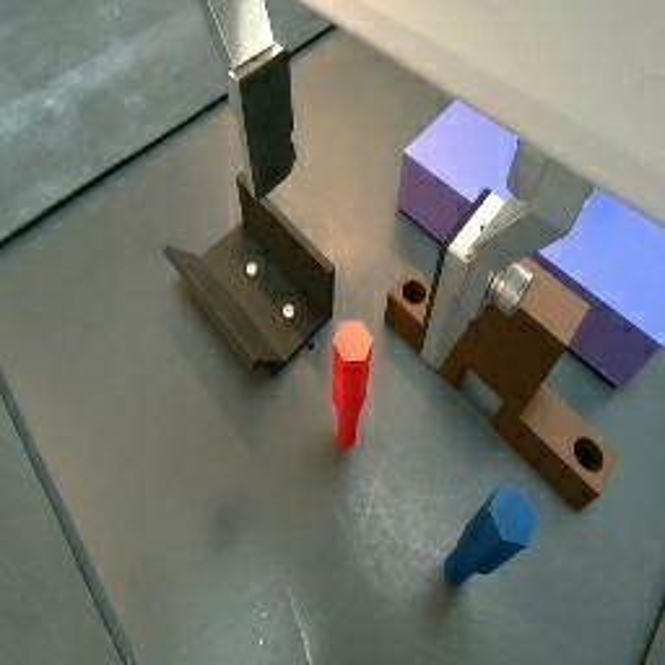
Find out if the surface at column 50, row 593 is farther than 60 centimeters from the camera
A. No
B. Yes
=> A.
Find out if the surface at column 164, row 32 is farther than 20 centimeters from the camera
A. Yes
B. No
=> A.
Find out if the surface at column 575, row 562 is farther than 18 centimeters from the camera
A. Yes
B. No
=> A.
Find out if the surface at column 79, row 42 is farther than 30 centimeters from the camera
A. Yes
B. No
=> A.
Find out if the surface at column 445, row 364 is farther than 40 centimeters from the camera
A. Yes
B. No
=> B.
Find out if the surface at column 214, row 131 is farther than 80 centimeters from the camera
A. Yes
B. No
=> B.
